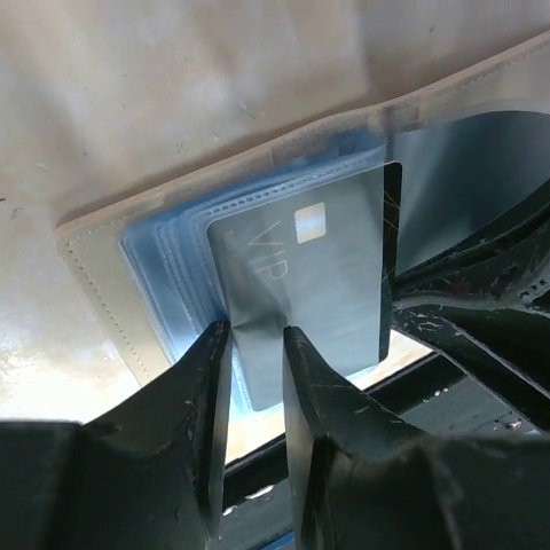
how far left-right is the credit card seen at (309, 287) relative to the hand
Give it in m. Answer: I'd say 0.016 metres right.
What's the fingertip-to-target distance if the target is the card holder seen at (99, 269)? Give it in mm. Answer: My estimate: 49 millimetres.
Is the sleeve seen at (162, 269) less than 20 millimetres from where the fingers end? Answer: nope
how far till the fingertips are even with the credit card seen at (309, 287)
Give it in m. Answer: Roughly 0.011 metres ahead of the tips.
